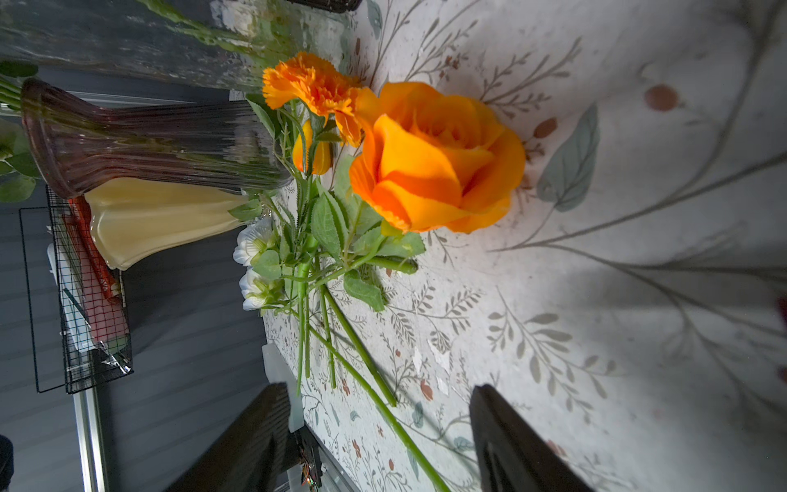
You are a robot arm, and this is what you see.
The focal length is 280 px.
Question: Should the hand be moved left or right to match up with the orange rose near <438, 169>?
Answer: right

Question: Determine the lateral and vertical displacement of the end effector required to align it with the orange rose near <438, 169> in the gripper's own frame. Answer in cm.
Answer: 1.8 to the right, then 6.7 up

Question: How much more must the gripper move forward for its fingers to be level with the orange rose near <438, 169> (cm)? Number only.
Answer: 2.9

